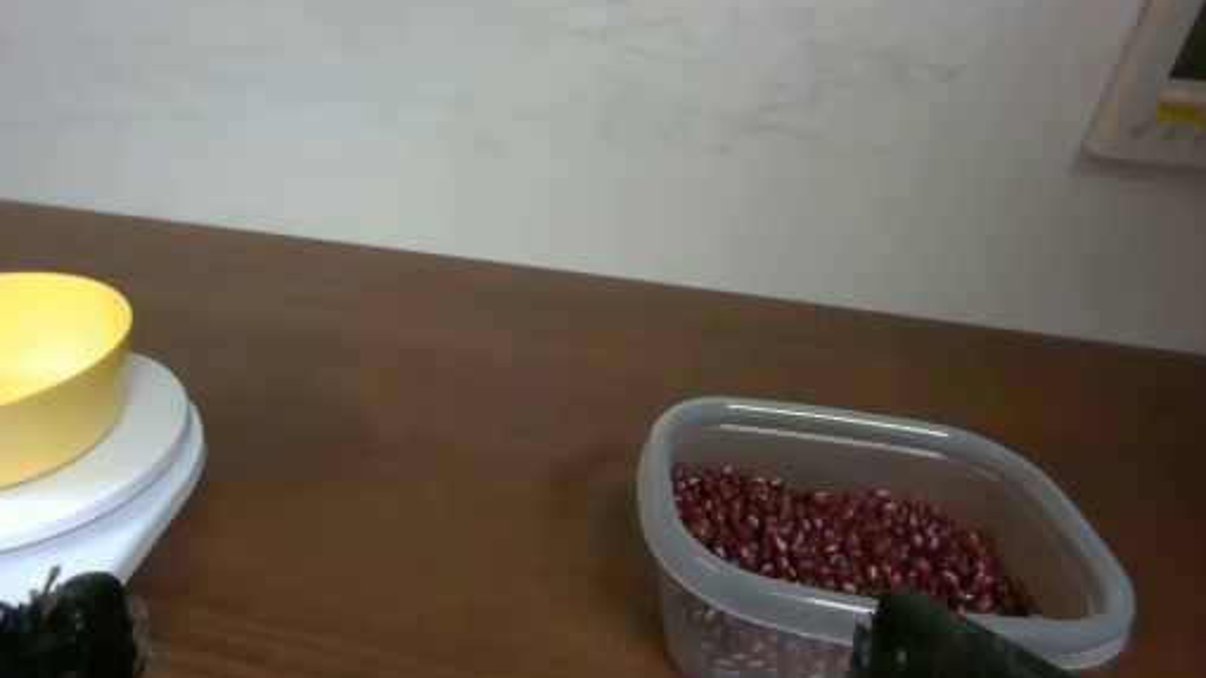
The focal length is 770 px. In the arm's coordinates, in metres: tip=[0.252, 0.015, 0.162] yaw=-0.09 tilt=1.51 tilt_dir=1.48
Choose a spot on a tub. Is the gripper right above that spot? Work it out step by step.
Tub: pixel (749, 638)
Where the gripper would land: below the image
Gap right in the image ≈ 0.091 m
Gap up in the image ≈ 0.116 m
Image right, in the arm's axes = (cos(yaw), sin(yaw)) = (cos(-0.09), sin(-0.09)) = (0.996, -0.090)
Image up, in the arm's axes = (-sin(yaw), cos(yaw)) = (0.090, 0.996)
Move = gap right × image right + gap up × image up = 0.091 × (0.996, -0.090) + 0.116 × (0.090, 0.996) = (0.101, 0.107) m
Goal = tip + move = (0.252, 0.015) + (0.101, 0.107) = (0.353, 0.122) m
Distance to move = √(0.101² + 0.107²) = 0.147 m
Lined up (within 0.02 m)? 0.147 ≥ 0.02, so no
